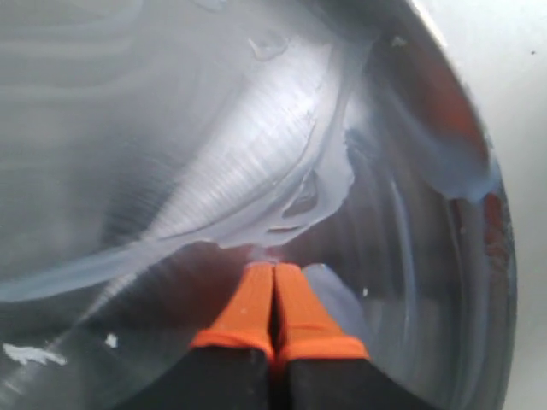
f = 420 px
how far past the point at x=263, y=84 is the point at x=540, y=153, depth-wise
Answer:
1.2 inches
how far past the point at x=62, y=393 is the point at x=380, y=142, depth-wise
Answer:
0.8 inches
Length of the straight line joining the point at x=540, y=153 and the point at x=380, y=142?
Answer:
2.5 inches
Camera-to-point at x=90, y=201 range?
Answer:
4.4 inches
